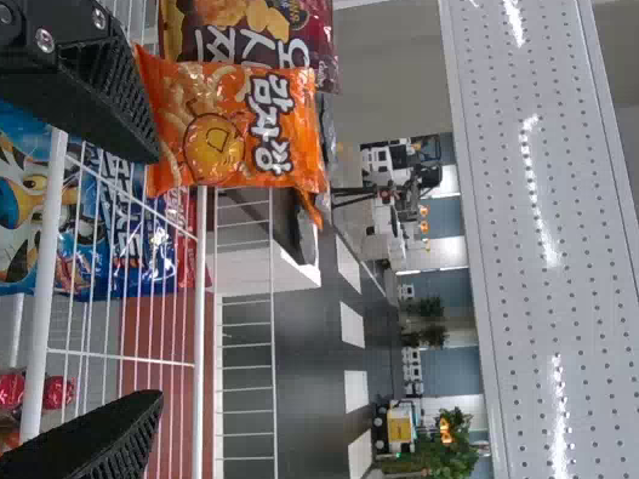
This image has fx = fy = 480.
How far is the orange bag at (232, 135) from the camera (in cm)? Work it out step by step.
True size ≈ 13.8 cm
Edge pixels: (230, 65), (234, 185)
Size in pixels = √((234 - 230)² + (185 - 65)²) = 120 px
Distance = focal length × true size / size in pixels = 480 × 13.8 / 120 = 55.2 cm
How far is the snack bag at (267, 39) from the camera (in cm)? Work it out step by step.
True size ≈ 22.0 cm
Edge pixels: (163, 39), (332, 39)
Size in pixels = 332 - 163 = 169 px
Distance = focal length × true size / size in pixels = 480 × 22.0 / 169 = 62.5 cm
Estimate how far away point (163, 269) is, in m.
0.598
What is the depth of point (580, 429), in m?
0.505
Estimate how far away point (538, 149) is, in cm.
58.3
